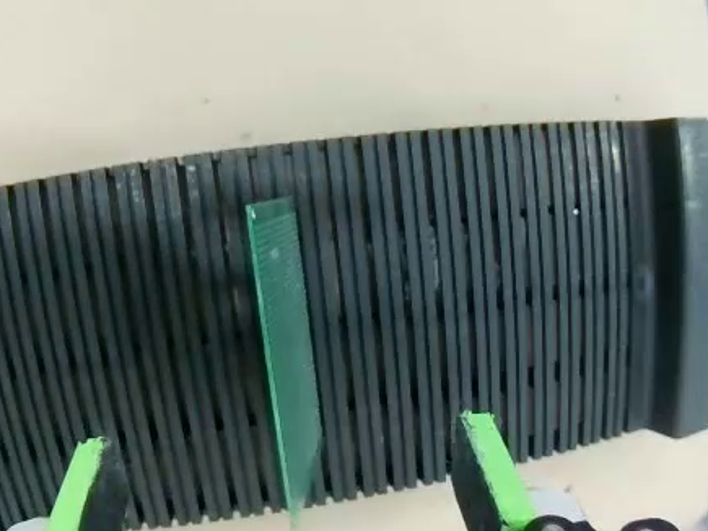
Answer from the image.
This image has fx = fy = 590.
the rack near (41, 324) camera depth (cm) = 24
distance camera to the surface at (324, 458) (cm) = 28
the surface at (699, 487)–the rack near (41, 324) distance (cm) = 44
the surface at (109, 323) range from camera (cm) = 25
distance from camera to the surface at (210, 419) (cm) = 26
